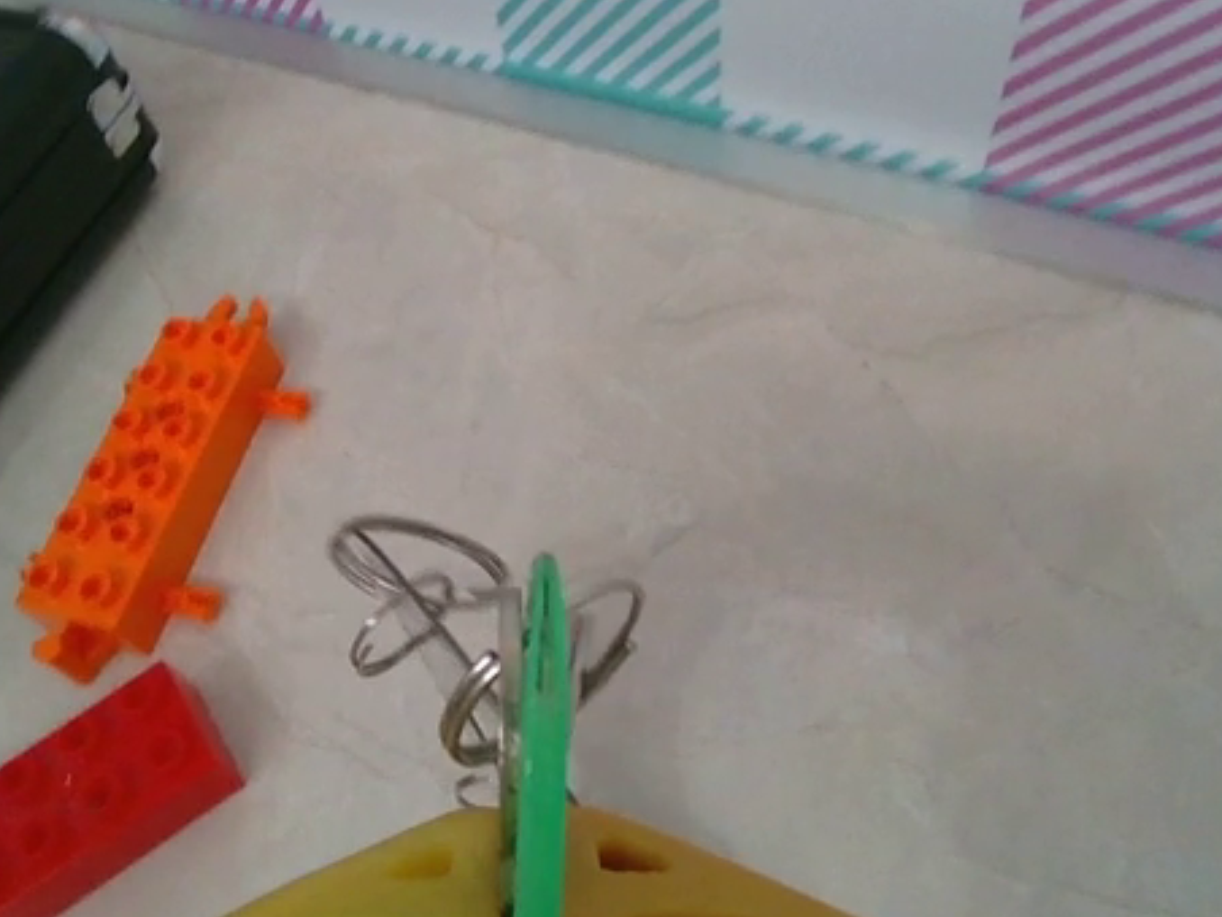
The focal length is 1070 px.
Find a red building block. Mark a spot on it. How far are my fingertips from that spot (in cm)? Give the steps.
Where the fingertips would meet: pixel (526, 872), depth ≈ 9.3 cm
Red building block: pixel (128, 772), depth ≈ 23.7 cm
Ahead = object depth − fingertip depth = 23.7 − 9.3 = 14.4 cm
Right of the fingertips ≈ -8.7 cm
Down from the fingertips ≈ 3.2 cm
Distance = √(ahead² + right² + down²) = √(14.4² + (-8.7)² + 3.2²) = 17.1 cm
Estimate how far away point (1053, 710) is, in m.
0.23
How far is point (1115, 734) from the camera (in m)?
0.22
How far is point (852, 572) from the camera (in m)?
0.25
